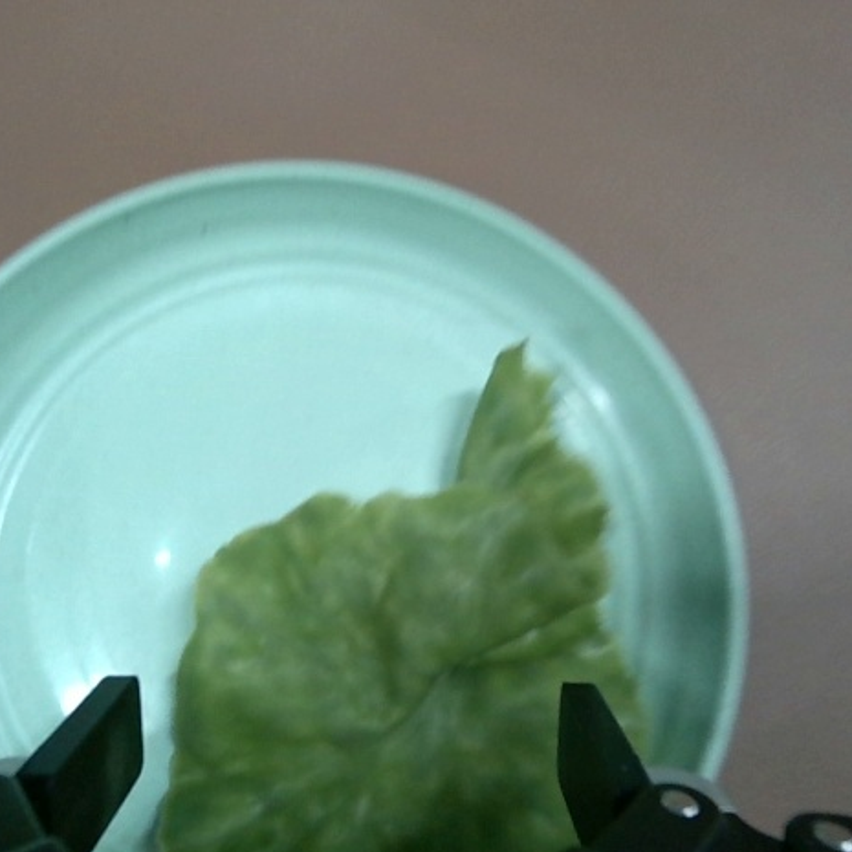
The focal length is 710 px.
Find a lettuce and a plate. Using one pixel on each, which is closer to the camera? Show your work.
Lettuce: pixel (380, 655), depth: about 15.9 cm
Plate: pixel (237, 339), depth: about 19.3 cm
Depths: 15.9 < 19.3
Closer to the camera: lettuce
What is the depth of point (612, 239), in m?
0.230
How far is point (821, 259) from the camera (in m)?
0.237
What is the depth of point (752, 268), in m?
0.232
